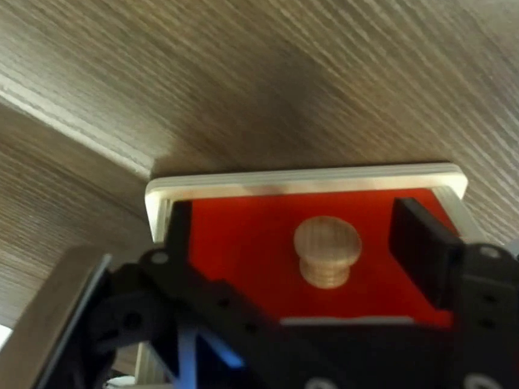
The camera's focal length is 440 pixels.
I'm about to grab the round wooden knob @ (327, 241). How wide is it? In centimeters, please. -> 2.4
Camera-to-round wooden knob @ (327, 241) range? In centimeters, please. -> 17.0
